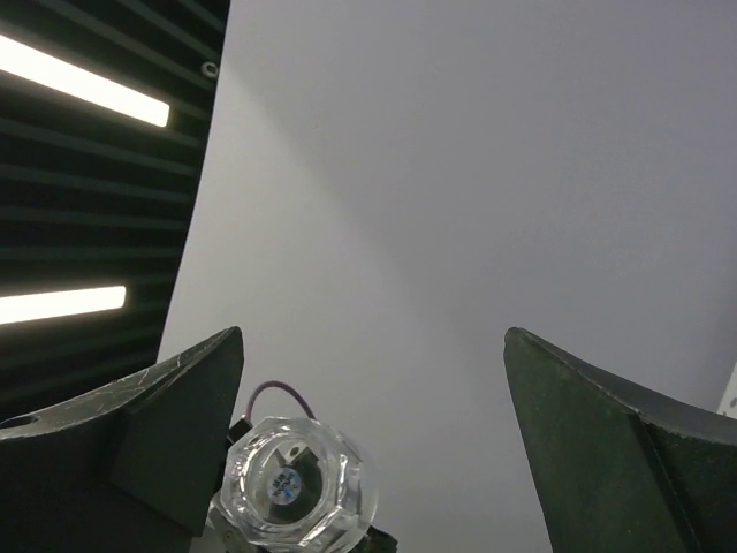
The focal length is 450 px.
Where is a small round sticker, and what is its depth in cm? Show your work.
Pixel: (285, 483)
Edge pixels: (269, 479), (298, 493)
Span in the image = √((298 - 269)² + (493 - 479)²) = 32 px
Actual span ≈ 1.2 cm
Depth = focal length × actual span / span in the image = 450 × 1.2 / 32 = 16.9 cm
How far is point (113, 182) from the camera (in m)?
2.03
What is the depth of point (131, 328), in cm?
237.1
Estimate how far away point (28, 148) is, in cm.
167.8
